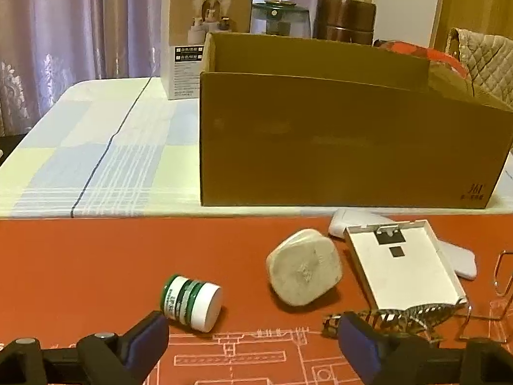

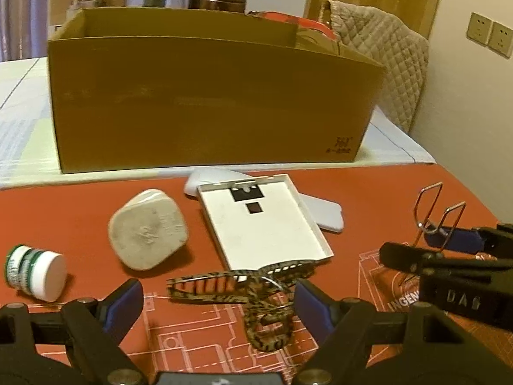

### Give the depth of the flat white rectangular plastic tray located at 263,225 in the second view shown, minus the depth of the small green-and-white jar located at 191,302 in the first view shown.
3.8 centimeters.

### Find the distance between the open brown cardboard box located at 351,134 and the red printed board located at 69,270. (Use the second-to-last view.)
26.3 centimeters.

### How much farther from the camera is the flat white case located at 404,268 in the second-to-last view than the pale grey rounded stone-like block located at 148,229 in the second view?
7.3 centimeters.

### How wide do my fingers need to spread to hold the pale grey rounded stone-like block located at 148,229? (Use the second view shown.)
5.1 centimeters.

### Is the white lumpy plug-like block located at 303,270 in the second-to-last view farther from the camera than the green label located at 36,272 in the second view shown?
Yes.

